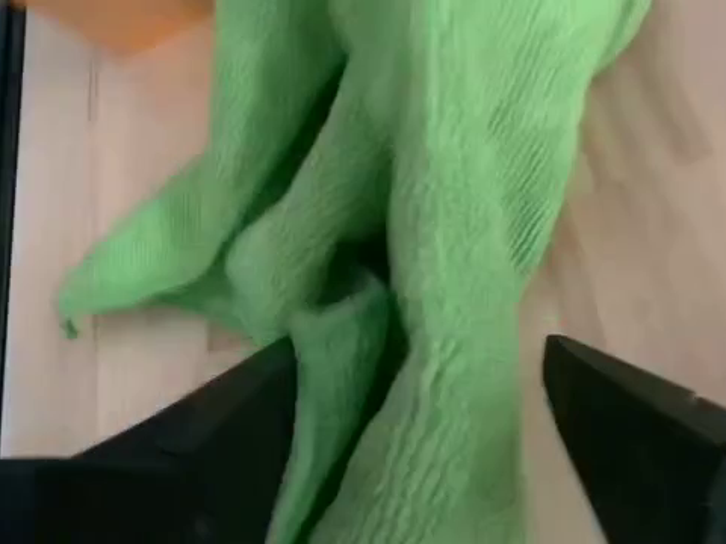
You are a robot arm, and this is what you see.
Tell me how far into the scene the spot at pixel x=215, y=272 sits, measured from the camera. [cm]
16.5
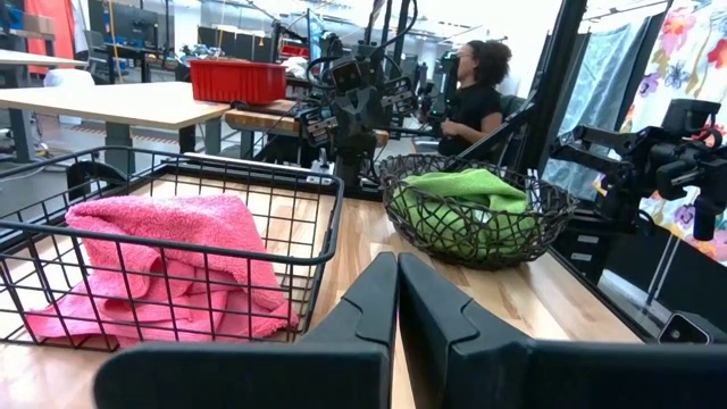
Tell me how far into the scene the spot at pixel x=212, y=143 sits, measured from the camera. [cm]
258.7
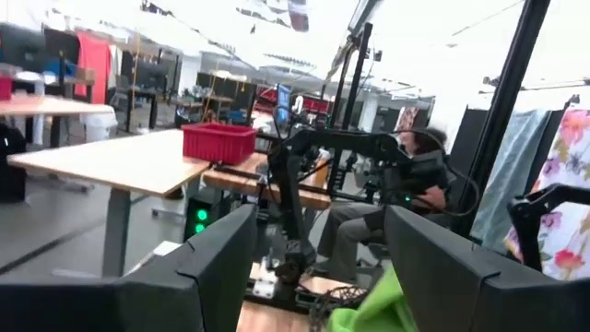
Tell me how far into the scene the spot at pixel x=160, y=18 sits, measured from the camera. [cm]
530.2
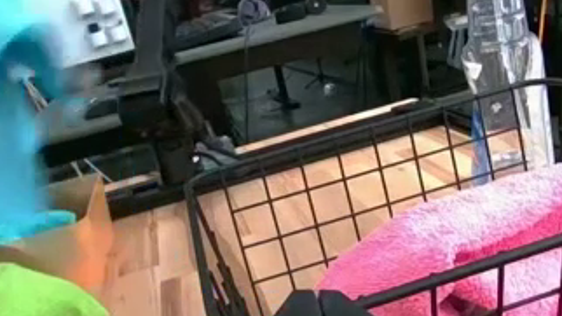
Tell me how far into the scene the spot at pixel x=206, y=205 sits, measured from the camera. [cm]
71.0
